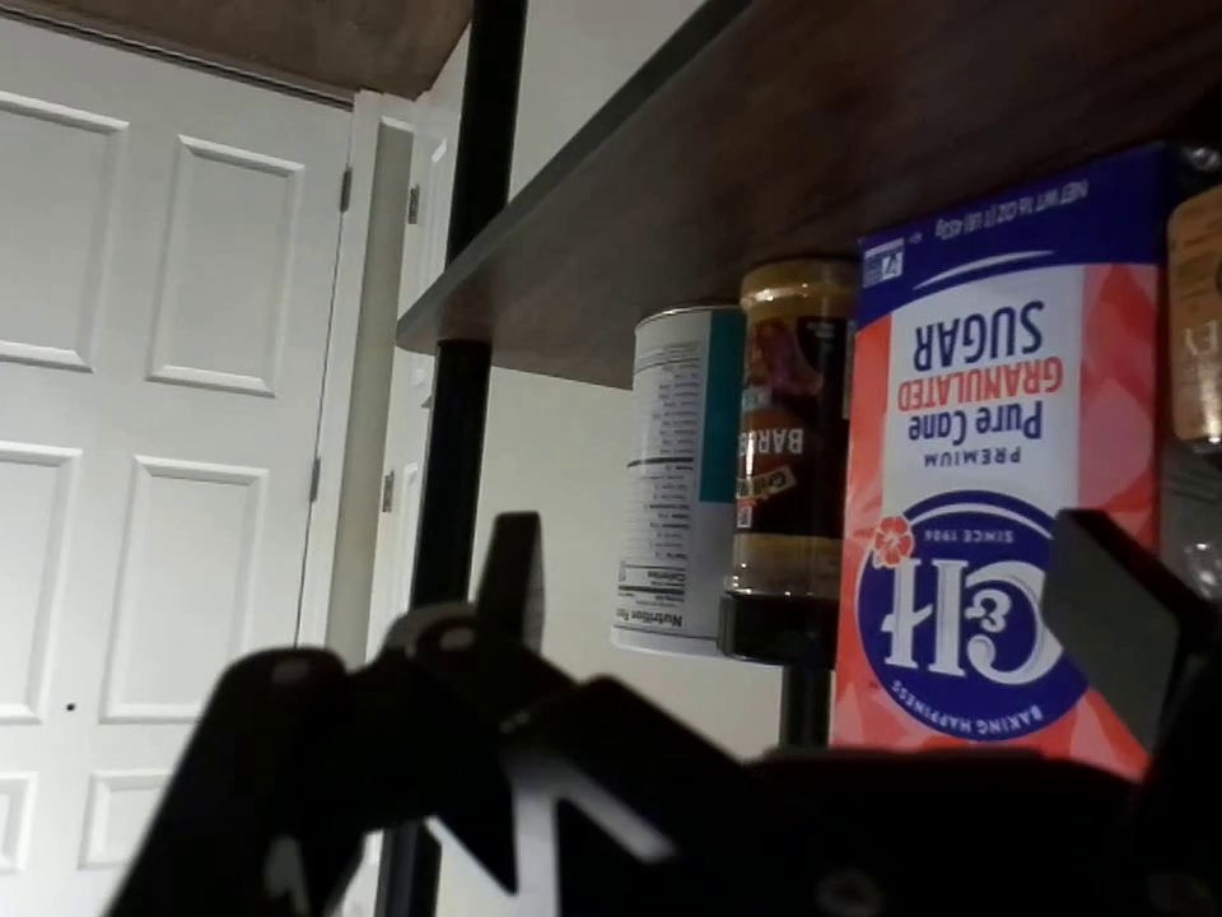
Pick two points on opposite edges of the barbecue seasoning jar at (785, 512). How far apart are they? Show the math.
Actual size ≈ 13.3 cm
Edge pixels: (776, 661), (802, 260)
Apparent size = √((802 - 776)² + (661 - 260)²) = 402 px
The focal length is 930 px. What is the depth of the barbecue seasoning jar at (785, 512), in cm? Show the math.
Depth = focal length · actual size / apparent size = 930 · 13.3 / 402 = 30.8 cm
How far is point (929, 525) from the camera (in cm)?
25.1
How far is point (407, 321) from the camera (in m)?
0.469
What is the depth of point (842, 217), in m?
0.283
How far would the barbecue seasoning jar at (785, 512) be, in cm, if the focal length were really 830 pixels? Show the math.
Depth = focal length · actual size / apparent size = 830 · 13.3 / 402 = 27.5 cm
